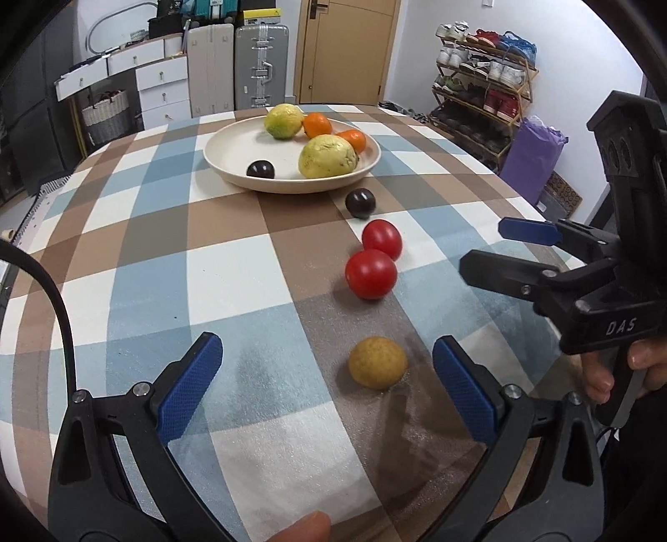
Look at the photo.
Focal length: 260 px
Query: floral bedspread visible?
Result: No
Query: Where in the image do you see a wooden door, and how far from the camera (in cm)? If something is missing from the image, reply 'null'.
Result: (x=346, y=50), 187.7 cm
Query: Point to the purple bag, then give the depth in cm. If something is missing from the image, reply 'null'.
Result: (x=530, y=163), 107.9 cm
Query: Would a 5 cm slot accommodate the dark plum seen at (x=361, y=202) widthwise? If something is missing from the image, reply 'null'.
Result: Yes
